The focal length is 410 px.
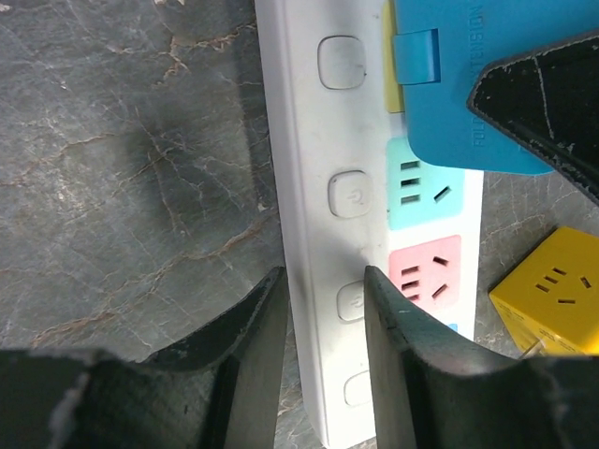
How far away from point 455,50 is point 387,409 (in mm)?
93

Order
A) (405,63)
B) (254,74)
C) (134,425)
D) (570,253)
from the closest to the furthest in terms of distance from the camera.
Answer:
(134,425), (405,63), (254,74), (570,253)

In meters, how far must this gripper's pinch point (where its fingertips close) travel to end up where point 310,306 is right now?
0.012

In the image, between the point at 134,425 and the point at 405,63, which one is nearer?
the point at 134,425

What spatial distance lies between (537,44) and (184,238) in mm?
126

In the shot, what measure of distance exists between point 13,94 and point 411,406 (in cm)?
13.7

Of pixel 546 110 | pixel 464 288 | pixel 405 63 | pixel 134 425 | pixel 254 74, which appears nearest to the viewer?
pixel 134 425

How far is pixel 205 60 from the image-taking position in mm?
138

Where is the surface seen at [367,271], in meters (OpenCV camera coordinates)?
(0.023, 0.016, 0.137)

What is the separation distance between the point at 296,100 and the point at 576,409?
0.108m

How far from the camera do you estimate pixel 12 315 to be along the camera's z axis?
0.143 metres

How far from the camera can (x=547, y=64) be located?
0.084m

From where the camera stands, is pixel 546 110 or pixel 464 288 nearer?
pixel 546 110

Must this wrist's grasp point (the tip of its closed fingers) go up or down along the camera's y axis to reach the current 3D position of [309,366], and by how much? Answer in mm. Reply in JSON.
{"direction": "down", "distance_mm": 37}

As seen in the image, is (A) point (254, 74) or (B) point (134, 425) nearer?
(B) point (134, 425)

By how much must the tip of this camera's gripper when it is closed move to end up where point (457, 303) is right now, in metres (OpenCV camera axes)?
(0.058, 0.015, 0.019)

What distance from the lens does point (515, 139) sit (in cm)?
9.3

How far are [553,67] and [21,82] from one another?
0.143 m

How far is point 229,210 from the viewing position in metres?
0.156

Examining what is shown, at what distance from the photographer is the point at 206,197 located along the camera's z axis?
152mm

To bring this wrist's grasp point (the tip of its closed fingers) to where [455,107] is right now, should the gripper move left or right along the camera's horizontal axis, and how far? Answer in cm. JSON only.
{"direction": "right", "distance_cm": 3.5}

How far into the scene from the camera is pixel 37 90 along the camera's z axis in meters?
0.126

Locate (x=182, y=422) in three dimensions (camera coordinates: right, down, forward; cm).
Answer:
(-1.4, 2.4, 5.1)

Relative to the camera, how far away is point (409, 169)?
0.141 m

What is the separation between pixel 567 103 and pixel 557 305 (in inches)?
5.42

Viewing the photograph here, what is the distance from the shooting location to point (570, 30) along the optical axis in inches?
3.38

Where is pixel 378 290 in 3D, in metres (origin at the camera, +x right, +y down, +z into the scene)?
(0.023, 0.019, 0.115)
